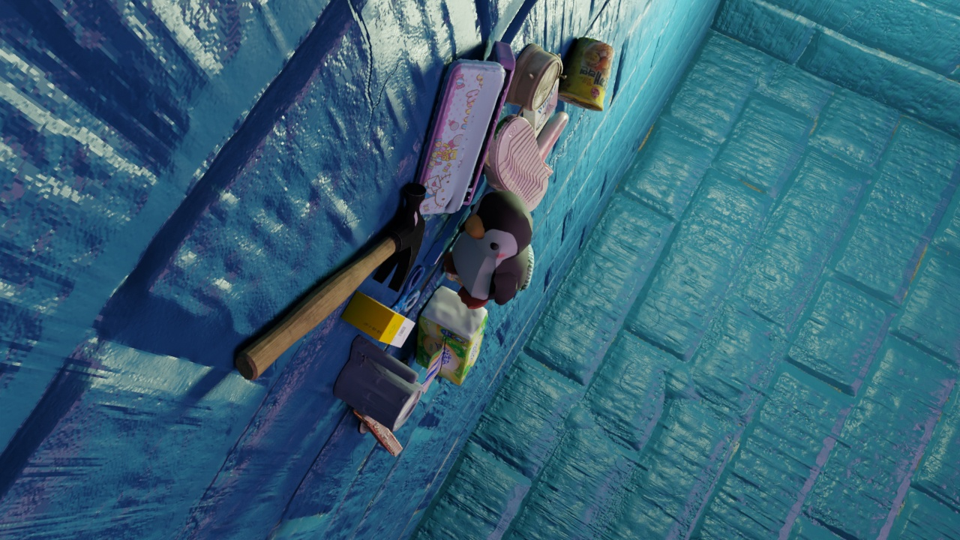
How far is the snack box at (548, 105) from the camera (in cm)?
114.4
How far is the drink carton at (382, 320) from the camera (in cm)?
91.7
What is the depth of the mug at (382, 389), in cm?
98.9
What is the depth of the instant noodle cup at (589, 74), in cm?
122.3
